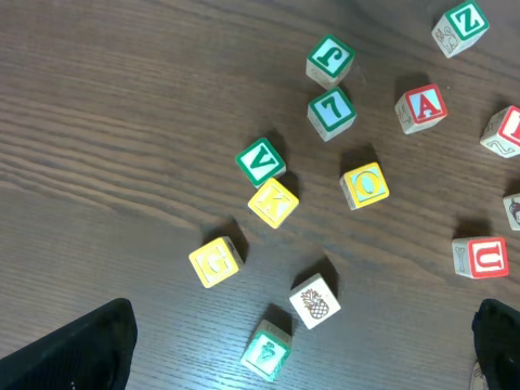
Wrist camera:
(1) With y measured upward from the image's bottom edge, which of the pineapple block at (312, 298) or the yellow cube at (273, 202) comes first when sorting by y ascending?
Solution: the pineapple block
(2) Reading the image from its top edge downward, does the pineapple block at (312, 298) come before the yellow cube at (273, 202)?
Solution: no
